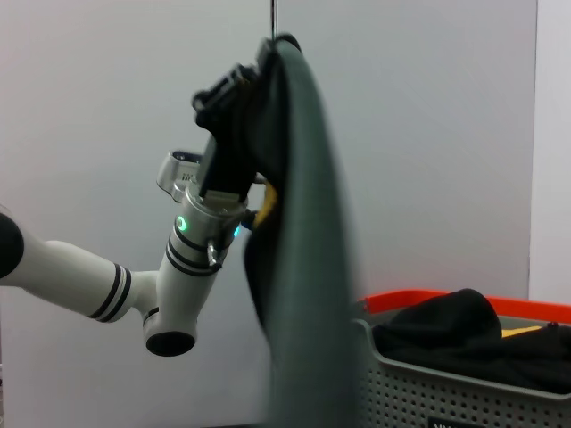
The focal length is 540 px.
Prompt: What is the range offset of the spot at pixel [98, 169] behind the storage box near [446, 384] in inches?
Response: 9.7 inches

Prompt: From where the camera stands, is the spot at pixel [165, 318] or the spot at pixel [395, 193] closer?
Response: The spot at pixel [165, 318]

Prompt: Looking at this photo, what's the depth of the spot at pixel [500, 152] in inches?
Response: 32.4 inches

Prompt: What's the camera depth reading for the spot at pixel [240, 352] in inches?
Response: 29.7 inches

